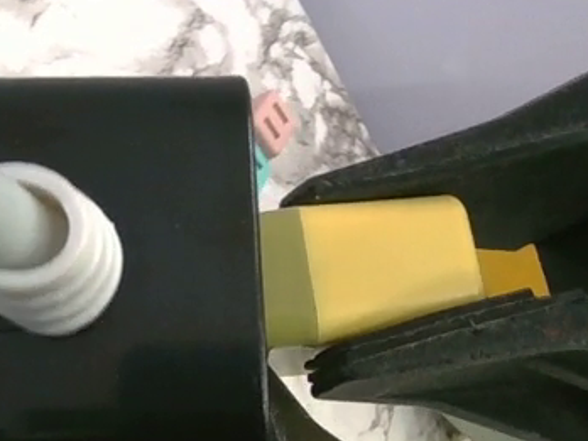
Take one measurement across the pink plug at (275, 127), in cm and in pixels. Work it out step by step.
Actual span ≈ 3.1 cm
Opposite edges: (259, 95), (285, 148)
Span in the image = √((285 − 259)² + (148 − 95)²) = 59 px
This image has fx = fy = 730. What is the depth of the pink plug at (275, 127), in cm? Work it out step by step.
Depth = focal length × actual span / span in the image = 730 × 3.1 / 59 = 38.4 cm
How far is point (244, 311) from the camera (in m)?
0.08
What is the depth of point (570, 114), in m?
0.13
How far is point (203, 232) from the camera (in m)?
0.08
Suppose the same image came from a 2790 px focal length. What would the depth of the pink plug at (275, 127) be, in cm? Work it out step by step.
Depth = focal length × actual span / span in the image = 2790 × 3.1 / 59 = 146.6 cm
